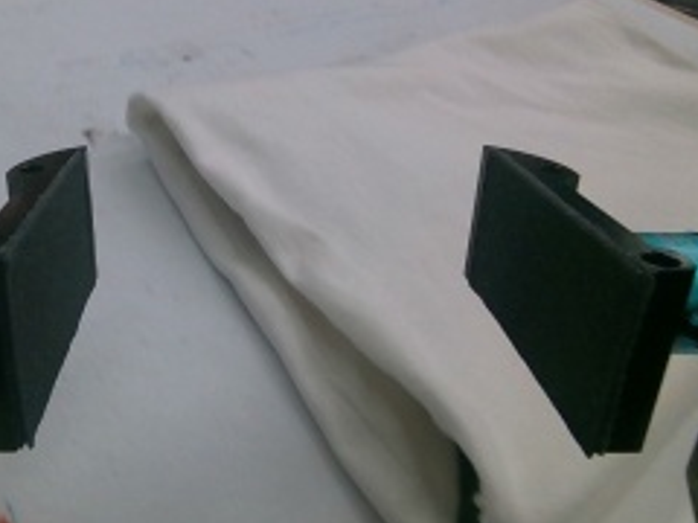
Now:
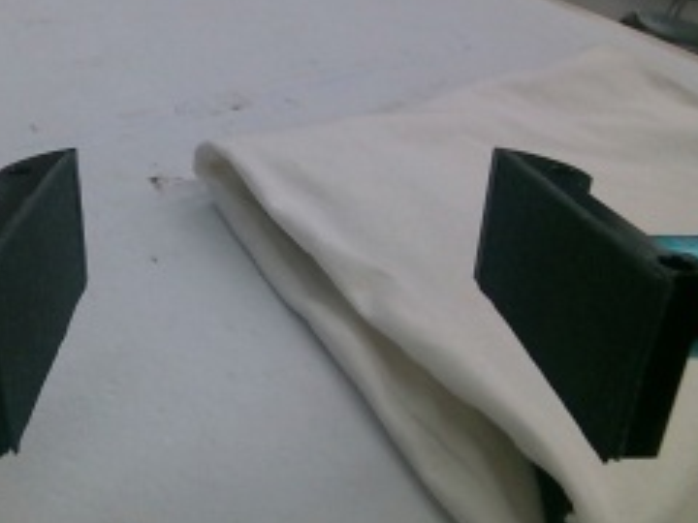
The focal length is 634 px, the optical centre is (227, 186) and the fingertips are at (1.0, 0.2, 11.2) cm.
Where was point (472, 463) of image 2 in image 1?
[390, 437]
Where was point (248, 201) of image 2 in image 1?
[179, 157]
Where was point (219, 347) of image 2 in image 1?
[135, 310]
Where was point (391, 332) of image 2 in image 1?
[317, 299]
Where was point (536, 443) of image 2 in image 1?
[452, 417]
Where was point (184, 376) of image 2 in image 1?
[93, 340]
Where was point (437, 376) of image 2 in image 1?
[360, 346]
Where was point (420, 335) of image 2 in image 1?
[346, 303]
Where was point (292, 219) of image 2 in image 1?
[221, 176]
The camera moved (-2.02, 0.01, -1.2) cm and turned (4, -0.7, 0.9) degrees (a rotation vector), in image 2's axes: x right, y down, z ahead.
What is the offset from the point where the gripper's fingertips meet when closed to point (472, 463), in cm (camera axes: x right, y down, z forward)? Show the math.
In image 1: (390, 437)
Lens distortion: small
Corrected for the turn = (390, 437) rotated by (-4, 0.7, -0.9) degrees = (408, 488)
Shift in x = 408 - 472 = -64 px
Pixels from centre = 408 - 227 = 181 px
Depth = (focal length · move right - pixels from centre · move ahead) / shift = (634 · (-2.02) - 181 · (-1.2)) / (-64) = (-1280.68 - (-217.2)) / (-64) = -1063.48 / (-64) = 16.6 cm
Right of the camera ≈ 6.5 cm
Down from the camera ≈ 7.4 cm
Offset = (right, down, depth) - fingertips = (6.5, 7.4, 16.6) - (1.0, 0.2, 11.2) = (5.5, 7.2, 5.4) cm
If I closed now, would that point be between the fingertips? no
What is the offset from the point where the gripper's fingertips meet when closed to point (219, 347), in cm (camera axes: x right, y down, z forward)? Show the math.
In image 1: (135, 310)
Lens distortion: small
Corrected for the turn = (135, 310) rotated by (-4, 0.7, -0.9) degrees = (144, 358)
Shift in x = 144 - 219 = -75 px
Pixels from centre = 144 - 227 = -83 px
Depth = (focal length · move right - pixels from centre · move ahead) / shift = (634 · (-2.02) - (-83) · (-1.2)) / (-75) = (-1280.68 - 99.6) / (-75) = -1380.28 / (-75) = 18.4 cm
Right of the camera = (x - centre x) · depth / focal length = (219 - 227) · 18.4 / 634 = -0.2 cm
Down from the camera = (y - centre y) · depth / focal length = (347 - 186) · 18.4 / 634 = 4.7 cm
Offset = (right, down, depth) - fingertips = (-0.2, 4.7, 18.4) - (1.0, 0.2, 11.2) = (-1.2, 4.5, 7.2) cm
If I closed now, would that point be between the fingertips? no
